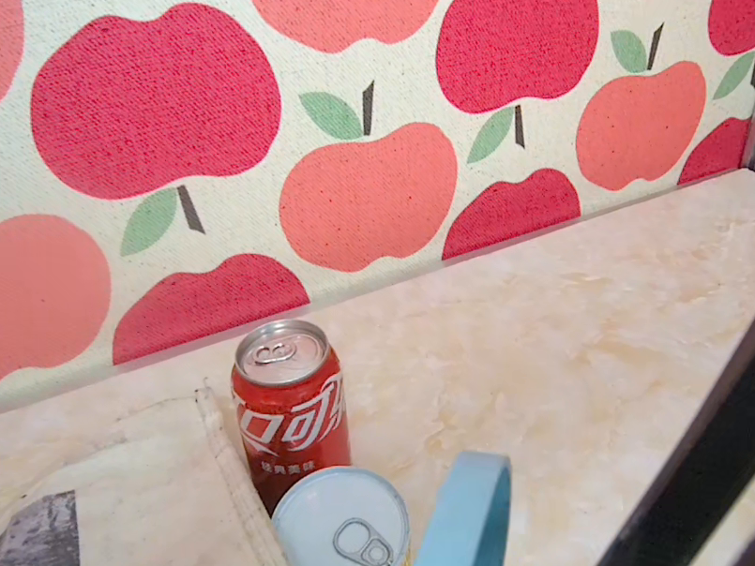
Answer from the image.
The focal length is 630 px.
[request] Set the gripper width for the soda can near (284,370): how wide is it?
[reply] 6.0 centimetres
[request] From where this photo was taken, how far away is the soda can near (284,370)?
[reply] 35.2 centimetres
